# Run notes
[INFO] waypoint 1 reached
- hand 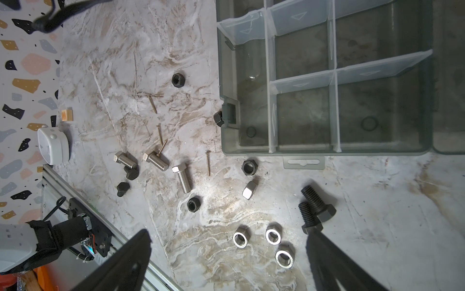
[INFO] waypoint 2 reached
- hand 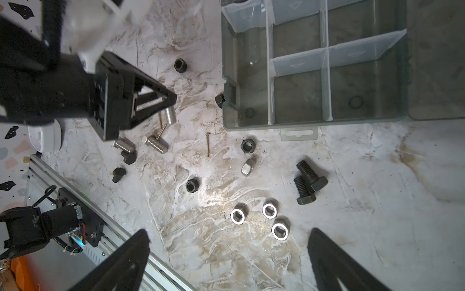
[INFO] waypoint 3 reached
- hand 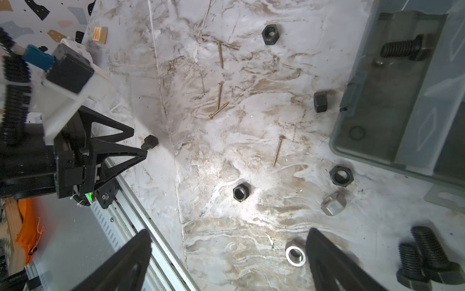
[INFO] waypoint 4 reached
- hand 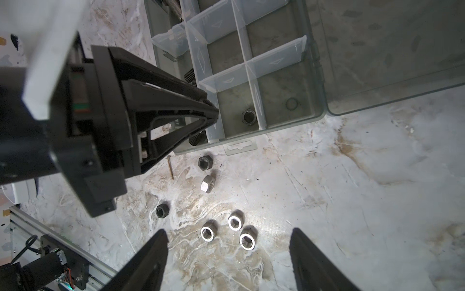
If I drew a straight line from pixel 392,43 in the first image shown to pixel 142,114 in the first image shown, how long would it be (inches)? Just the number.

15.9

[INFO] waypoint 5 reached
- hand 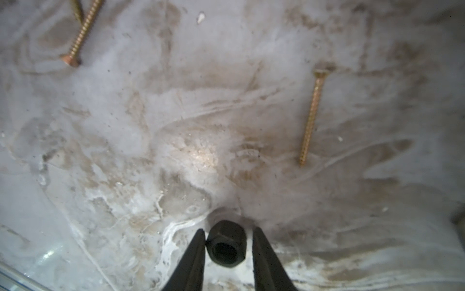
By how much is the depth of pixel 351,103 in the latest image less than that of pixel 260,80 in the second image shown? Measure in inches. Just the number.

7.5

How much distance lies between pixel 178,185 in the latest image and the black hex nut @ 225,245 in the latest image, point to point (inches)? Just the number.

1.6

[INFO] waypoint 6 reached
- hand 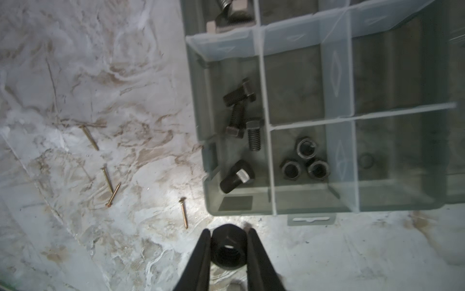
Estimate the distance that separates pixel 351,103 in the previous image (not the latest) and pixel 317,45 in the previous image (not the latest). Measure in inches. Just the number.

1.0

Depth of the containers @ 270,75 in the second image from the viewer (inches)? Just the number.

7.9

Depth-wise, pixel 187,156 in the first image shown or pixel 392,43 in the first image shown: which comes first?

pixel 392,43 in the first image shown

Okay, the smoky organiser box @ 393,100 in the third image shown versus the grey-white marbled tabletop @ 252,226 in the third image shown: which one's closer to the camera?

smoky organiser box

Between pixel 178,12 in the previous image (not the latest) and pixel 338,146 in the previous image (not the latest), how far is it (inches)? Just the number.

3.4

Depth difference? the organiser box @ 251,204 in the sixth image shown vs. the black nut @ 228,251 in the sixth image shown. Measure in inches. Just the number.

3.0

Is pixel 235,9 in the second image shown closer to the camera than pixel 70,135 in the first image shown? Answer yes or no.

yes

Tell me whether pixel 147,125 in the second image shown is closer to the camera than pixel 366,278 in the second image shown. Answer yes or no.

no

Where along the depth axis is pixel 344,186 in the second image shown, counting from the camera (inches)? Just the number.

8.6

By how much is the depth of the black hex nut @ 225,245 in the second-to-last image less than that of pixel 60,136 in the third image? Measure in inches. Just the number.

3.4

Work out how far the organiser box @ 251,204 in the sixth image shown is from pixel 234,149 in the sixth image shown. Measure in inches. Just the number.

2.5

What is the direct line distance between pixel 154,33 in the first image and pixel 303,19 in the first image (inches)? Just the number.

10.9

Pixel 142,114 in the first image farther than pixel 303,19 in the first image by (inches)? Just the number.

6.2

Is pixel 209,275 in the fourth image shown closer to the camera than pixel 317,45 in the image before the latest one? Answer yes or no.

no

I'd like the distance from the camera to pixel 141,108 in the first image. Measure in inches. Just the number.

13.7

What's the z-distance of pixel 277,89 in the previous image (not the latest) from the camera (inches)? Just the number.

2.8

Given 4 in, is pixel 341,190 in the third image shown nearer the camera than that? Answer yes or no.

no

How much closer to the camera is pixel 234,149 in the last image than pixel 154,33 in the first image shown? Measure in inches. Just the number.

4.8

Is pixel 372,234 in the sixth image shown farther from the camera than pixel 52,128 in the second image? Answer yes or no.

no

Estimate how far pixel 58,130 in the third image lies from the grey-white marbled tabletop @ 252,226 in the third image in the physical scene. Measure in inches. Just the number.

10.2

